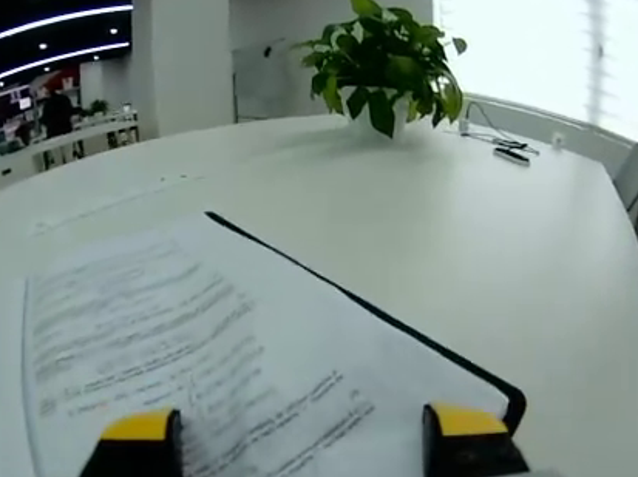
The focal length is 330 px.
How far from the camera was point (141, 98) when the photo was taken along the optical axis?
94.68 inches

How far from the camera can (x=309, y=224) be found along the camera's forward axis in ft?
0.988

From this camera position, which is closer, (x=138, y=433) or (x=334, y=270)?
(x=138, y=433)

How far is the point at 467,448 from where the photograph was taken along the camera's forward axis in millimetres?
63

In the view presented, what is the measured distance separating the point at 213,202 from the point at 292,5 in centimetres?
329.6

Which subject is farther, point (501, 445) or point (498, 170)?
point (498, 170)

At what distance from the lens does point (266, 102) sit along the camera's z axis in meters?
3.182

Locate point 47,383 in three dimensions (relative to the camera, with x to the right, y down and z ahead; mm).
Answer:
(-138, 71, 109)

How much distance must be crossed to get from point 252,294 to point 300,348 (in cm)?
5.4

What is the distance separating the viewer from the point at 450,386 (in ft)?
0.406

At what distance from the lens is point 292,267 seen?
0.214m

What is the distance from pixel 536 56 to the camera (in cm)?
151.7

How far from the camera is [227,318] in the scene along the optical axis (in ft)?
0.544

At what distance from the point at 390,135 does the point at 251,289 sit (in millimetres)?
534

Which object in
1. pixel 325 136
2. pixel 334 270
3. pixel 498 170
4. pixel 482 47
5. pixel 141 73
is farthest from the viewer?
pixel 141 73

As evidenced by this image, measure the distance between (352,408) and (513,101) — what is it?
232.1 cm

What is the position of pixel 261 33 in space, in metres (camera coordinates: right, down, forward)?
(-0.596, -2.304, 3.068)

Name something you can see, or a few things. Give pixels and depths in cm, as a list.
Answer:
- printed page (190, 343): 14.7 cm
